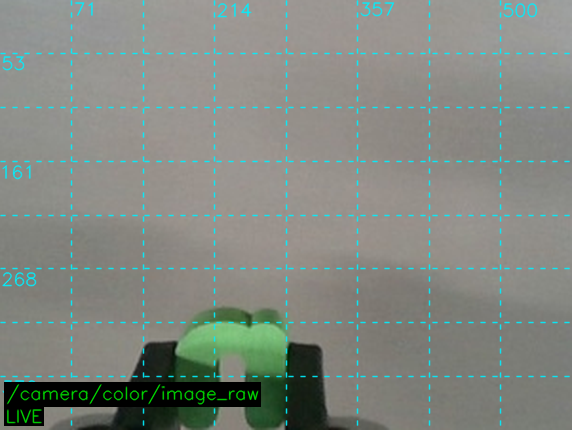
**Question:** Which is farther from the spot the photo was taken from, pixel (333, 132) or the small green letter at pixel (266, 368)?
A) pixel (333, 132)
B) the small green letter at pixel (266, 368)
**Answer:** A

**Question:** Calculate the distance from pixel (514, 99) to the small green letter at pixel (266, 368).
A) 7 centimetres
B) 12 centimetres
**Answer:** B

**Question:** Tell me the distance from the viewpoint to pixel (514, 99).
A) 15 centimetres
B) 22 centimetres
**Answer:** B

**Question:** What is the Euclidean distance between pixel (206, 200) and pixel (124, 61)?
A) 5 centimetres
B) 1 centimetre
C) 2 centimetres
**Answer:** A

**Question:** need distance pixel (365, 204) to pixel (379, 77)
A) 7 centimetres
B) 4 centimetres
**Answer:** B

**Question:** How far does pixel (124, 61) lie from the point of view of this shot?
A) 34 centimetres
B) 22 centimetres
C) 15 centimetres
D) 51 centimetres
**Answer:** B

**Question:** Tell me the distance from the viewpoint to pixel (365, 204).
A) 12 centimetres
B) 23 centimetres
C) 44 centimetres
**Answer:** B

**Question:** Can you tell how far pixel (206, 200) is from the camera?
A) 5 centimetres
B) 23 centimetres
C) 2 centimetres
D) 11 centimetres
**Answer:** B

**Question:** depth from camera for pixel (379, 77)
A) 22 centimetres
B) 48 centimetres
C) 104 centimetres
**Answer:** A

